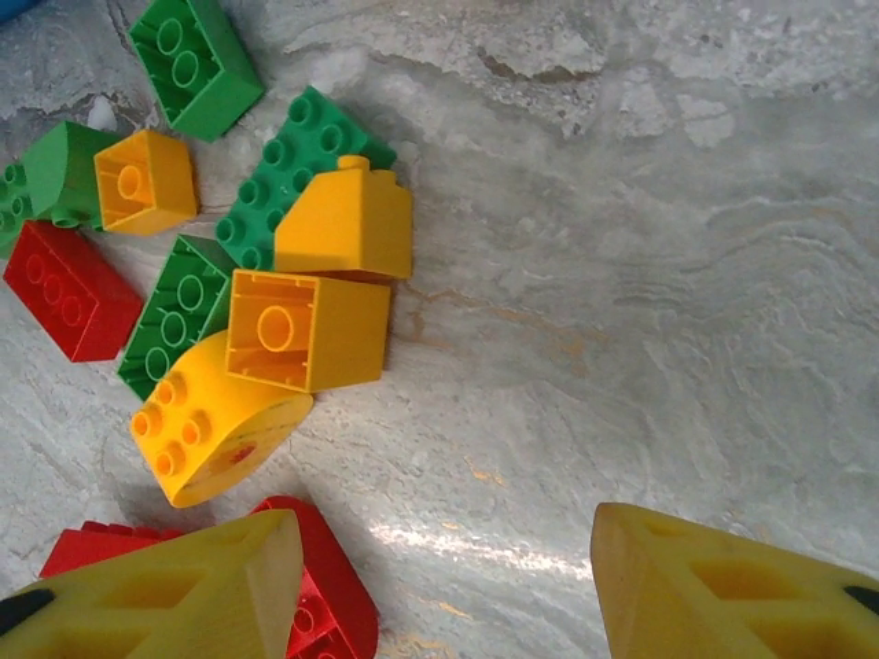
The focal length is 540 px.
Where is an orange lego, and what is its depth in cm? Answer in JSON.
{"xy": [306, 332], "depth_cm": 15.3}
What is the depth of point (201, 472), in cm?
17.4
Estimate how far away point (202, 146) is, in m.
0.220
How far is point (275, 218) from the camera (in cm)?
17.6
